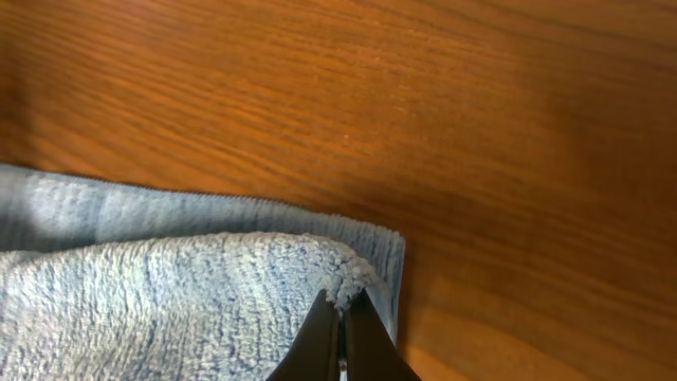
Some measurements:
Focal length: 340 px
How much farther from the viewer is the spot at pixel 113,94 than the spot at pixel 531,250? -> 50 mm.
How much farther from the viewer is the spot at pixel 193,149 than the spot at pixel 491,293? -> 36 mm.
Between the spot at pixel 89,306 and the spot at pixel 531,250, what's the distance? -> 218 mm.
